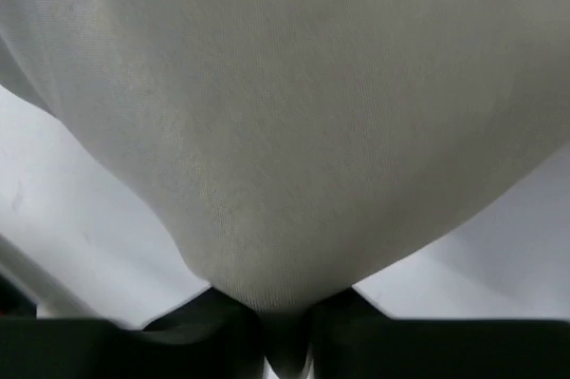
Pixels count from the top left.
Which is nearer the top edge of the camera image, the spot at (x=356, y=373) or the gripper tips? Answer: the gripper tips
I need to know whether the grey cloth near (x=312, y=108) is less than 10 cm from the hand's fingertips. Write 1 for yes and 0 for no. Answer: 1
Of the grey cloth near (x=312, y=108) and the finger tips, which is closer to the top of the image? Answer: the grey cloth near (x=312, y=108)
